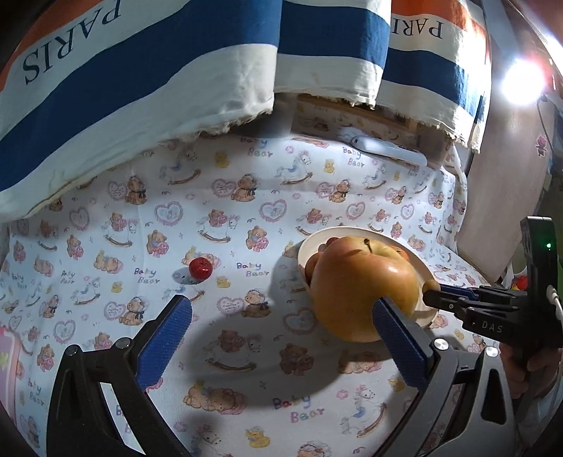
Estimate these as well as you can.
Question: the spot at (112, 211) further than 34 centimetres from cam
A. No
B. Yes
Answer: A

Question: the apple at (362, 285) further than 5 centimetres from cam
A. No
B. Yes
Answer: B

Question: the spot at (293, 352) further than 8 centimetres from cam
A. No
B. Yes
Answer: B

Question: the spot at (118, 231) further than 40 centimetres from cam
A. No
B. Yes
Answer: A

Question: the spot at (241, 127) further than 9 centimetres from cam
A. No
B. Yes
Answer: B

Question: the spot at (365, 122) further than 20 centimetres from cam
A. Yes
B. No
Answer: A

